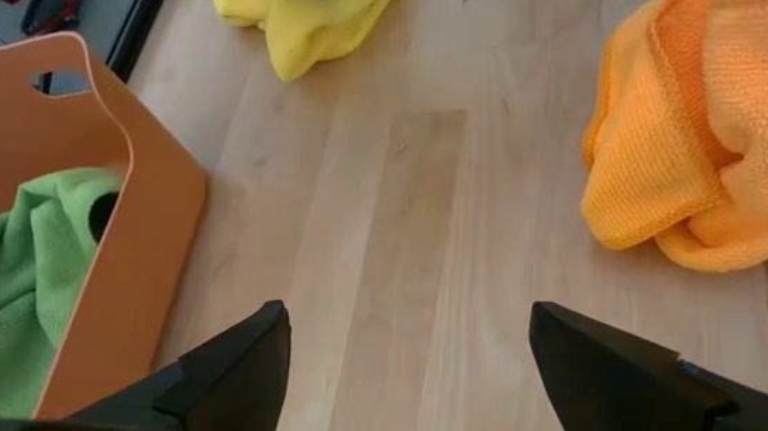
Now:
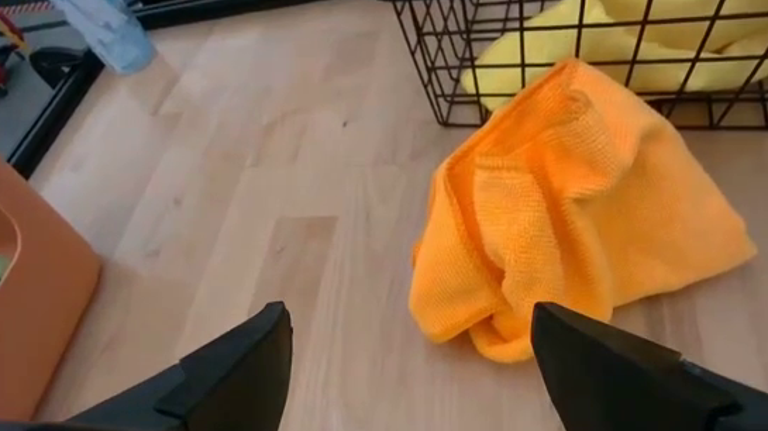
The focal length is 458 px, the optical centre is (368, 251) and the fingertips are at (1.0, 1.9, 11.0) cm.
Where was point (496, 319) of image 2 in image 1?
[699, 218]
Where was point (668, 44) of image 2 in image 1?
out of view
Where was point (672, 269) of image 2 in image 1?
out of view
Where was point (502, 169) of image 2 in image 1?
[765, 3]
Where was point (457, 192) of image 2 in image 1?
[670, 49]
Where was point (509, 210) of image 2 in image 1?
out of view
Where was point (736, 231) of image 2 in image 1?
out of view
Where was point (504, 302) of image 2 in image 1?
[722, 195]
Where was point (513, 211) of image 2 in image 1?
out of view
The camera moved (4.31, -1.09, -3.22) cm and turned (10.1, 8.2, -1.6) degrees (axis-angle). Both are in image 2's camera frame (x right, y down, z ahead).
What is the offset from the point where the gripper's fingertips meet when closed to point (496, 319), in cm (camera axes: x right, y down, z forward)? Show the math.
Match in image 1: (699, 218)
Lens distortion: small
With the camera's turn undone = (699, 218) rotated by (-10.1, -8.2, 1.6) degrees = (609, 306)
Shift in x = 609 − 496 = 113 px
Pixels from centre = 609 − 368 = 241 px
Depth = (focal length × move right − pixels from centre × move ahead) ÷ shift = (458 × 4.31 − 241 × (-3.22)) ÷ 113 = (1973.98 − (-776.02)) ÷ 113 = 2750 ÷ 113 = 24.3 cm
Right of the camera = (x − centre x) × depth ÷ focal length = (496 − 368) × 24.3 ÷ 458 = 6.8 cm
Down from the camera = (y − centre y) × depth ÷ focal length = (319 − 251) × 24.3 ÷ 458 = 3.6 cm
From the fingertips = (right, down, depth) − fingertips = (6.8, 3.6, 24.3) − (1.0, 1.9, 11.0) = (5.8, 1.7, 13.3) cm
Is that point where the fingertips would close? no
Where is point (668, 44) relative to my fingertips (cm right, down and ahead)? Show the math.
Match in image 1: out of view, so can't triangulate
Depth by eye ≈ 24.4 cm
Right of the camera ≈ 16.2 cm
Down from the camera ≈ -11.2 cm
From the fingertips = (right, down, depth) − fingertips = (16.2, -11.2, 24.4) − (1.0, 1.9, 11.0) = (15.2, -13.1, 13.4) cm
Is that point where the fingertips would close? no
